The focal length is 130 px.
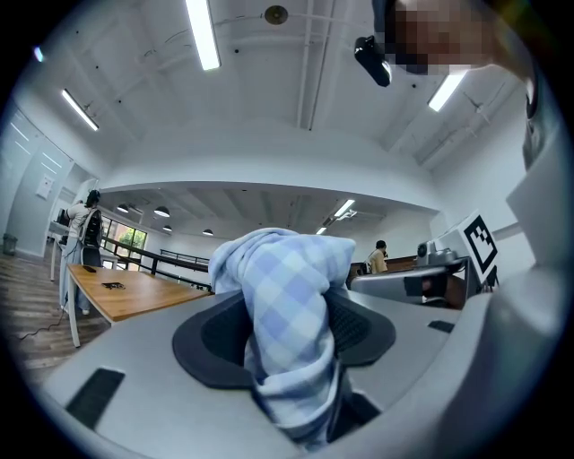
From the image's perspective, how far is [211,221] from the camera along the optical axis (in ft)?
22.459

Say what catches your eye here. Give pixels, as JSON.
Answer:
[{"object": "cloth", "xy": [285, 314]}]

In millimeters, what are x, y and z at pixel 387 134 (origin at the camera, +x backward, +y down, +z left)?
(-1967, -1778, -1979)

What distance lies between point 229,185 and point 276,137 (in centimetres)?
112.3

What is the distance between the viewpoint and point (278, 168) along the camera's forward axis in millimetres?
1839

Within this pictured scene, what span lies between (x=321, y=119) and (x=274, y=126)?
2.711 ft

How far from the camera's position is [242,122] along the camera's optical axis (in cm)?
211.1

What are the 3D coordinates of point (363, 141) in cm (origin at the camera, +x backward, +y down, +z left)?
(-208.2, -159.0, -146.5)

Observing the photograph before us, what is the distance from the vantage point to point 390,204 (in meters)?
1.878

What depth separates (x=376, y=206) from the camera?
12.874ft

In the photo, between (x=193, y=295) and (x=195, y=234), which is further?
(x=195, y=234)

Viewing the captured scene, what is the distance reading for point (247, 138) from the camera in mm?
2016

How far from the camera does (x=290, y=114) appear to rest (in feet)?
6.621

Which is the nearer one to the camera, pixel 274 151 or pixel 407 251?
pixel 274 151

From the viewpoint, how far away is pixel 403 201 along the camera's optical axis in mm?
1743

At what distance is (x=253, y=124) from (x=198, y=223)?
6.504 m

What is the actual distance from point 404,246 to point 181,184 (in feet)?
16.679
